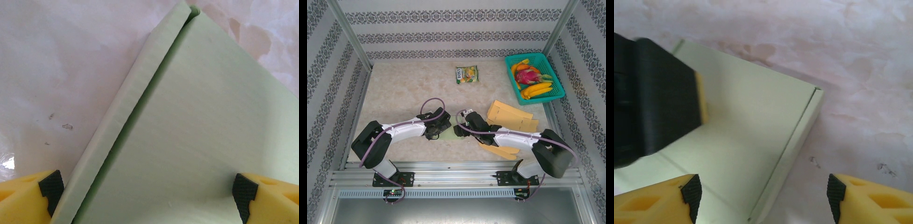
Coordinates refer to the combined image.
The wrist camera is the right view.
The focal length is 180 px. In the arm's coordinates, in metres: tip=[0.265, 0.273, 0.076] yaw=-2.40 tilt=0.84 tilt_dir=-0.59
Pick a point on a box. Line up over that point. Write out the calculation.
Box: pixel (749, 121)
Spot straight below the gripper: (775, 182)
Offset right in the image: about -0.017 m
Offset up in the image: about 0.043 m
Image right, in the arm's axes = (cos(yaw), sin(yaw)) = (cos(-2.40), sin(-2.40)) = (-0.737, -0.675)
Image up, in the arm's axes = (-sin(yaw), cos(yaw)) = (0.675, -0.737)
Move = offset right * image right + offset up * image up = -0.017 * (-0.737, -0.675) + 0.043 * (0.675, -0.737) = (0.042, -0.020) m
Target = tip + move = (0.265, 0.273) + (0.042, -0.020) = (0.307, 0.253) m
Distance to move = sqrt(0.042^2 + (-0.020)^2) = 0.047 m
Lined up to begin with (within 0.02 m)? 0.047 >= 0.02, so no
